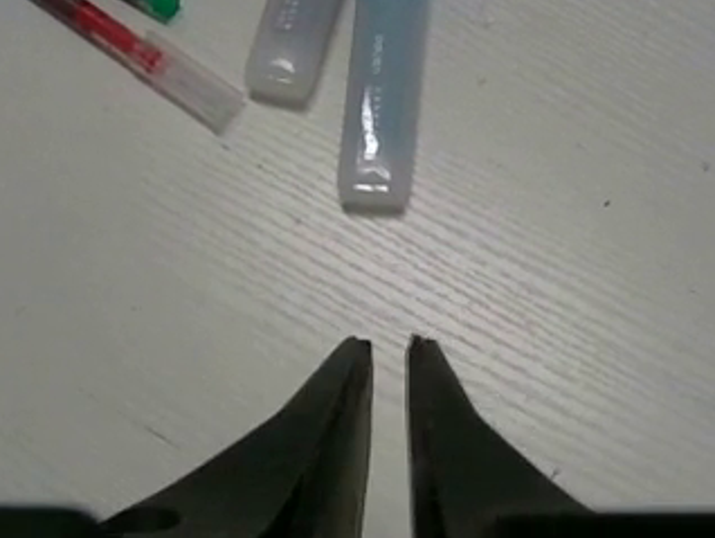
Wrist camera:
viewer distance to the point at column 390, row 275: 0.29 m
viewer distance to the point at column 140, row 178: 0.30 m
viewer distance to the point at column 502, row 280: 0.28 m
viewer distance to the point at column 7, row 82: 0.32 m
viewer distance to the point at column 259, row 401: 0.28 m
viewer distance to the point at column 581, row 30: 0.31 m
